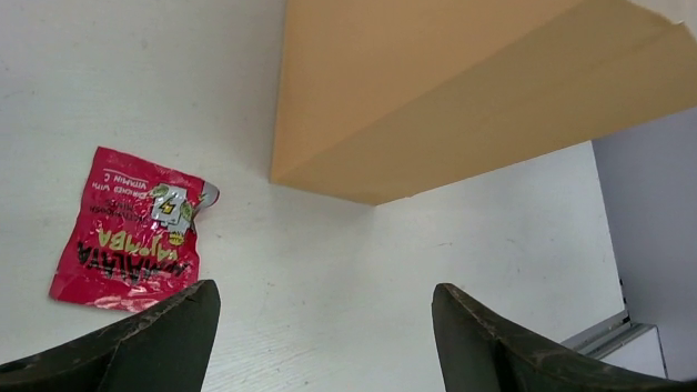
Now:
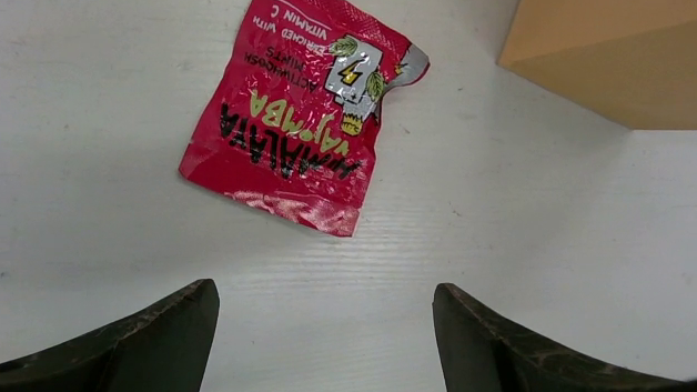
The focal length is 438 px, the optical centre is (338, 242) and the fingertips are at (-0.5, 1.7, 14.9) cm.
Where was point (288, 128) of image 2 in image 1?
[129, 249]
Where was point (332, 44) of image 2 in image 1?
[151, 191]
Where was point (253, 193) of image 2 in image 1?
[111, 299]
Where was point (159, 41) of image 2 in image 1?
[22, 209]
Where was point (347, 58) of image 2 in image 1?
[163, 197]
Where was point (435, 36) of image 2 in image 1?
[223, 173]
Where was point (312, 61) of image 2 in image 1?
[139, 203]
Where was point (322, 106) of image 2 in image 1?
[151, 230]
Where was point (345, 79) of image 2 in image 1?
[165, 210]
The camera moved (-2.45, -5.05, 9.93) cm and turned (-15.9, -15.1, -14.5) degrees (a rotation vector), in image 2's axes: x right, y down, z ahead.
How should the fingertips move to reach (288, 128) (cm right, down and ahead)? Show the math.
In image 1: (129, 249)
Lens distortion: small
With the camera's turn undone = (129, 249) rotated by (15.9, 15.1, 14.5) degrees = (270, 93)
Shift in y = 93 − 128 = -35 px
Pixels from centre = 93 − 242 = -149 px
Depth = (focal length × move down − pixels from centre × move ahead) / shift = (438 × (-5.05) − (-149) × 9.93) / (-35) = (-2211.9 − (-1479.57)) / (-35) = -732.33 / (-35) = 20.9 cm
Right of the camera = (x − centre x) × depth / focal length = (288 − 338) × 20.9 / 438 = -2.4 cm
Down from the camera = (y − centre y) × depth / focal length = (128 − 242) × 20.9 / 438 = -5.4 cm
From the fingertips = (right, down, depth) − fingertips = (-2.4, -5.4, 20.9) − (-0.5, 1.7, 14.9) = (-1.9, -7.1, 6.0) cm
Between the fingers? no
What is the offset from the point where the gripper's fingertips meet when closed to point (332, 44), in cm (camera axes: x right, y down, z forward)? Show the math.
In image 1: (151, 191)
Lens distortion: small, but the parallax is too slight for a reliable depth
Depth by eye ≈ 19.7 cm
Right of the camera = (x − centre x) × depth / focal length = (332 − 338) × 19.7 / 438 = -0.3 cm
Down from the camera = (y − centre y) × depth / focal length = (44 − 242) × 19.7 / 438 = -8.9 cm
From the fingertips = (right, down, depth) − fingertips = (-0.3, -8.9, 19.7) − (-0.5, 1.7, 14.9) = (0.2, -10.6, 4.8) cm
Between the fingers? no
